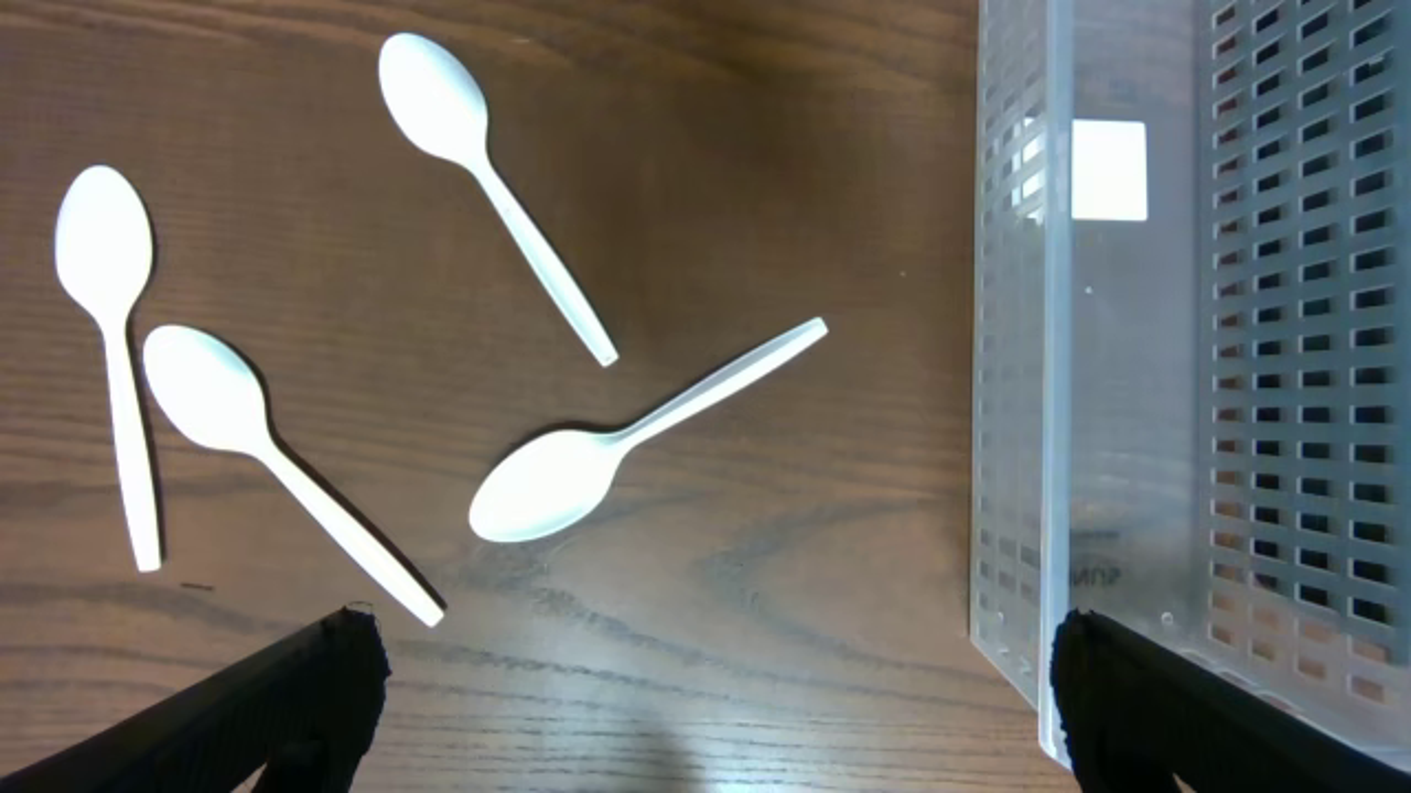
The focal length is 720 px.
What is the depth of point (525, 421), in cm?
30.3
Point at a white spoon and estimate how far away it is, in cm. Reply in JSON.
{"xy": [203, 382], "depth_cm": 29.5}
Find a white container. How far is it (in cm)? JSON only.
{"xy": [1193, 208], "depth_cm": 32.3}
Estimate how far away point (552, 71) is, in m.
0.308
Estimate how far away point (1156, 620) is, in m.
0.318
